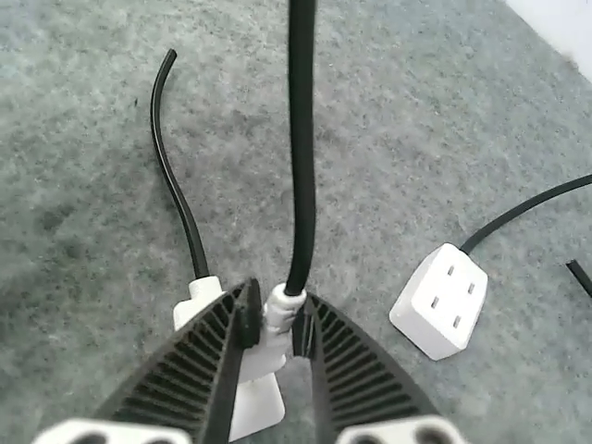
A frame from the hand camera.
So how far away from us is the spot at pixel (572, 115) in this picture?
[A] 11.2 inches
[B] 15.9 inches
A
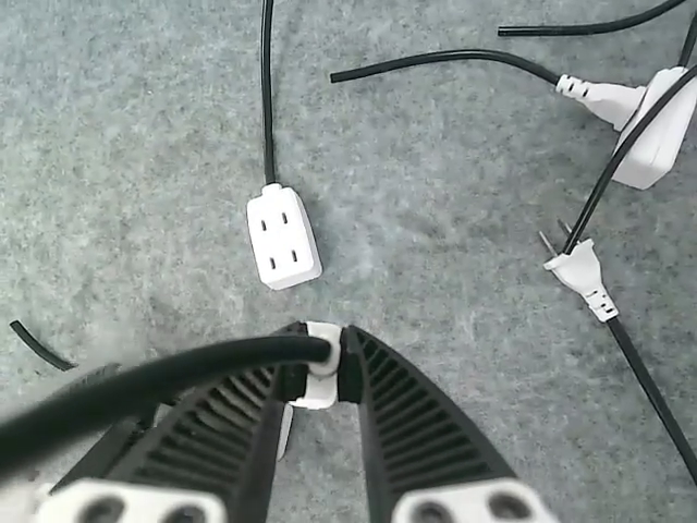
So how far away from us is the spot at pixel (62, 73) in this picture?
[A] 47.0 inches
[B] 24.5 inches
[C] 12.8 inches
C
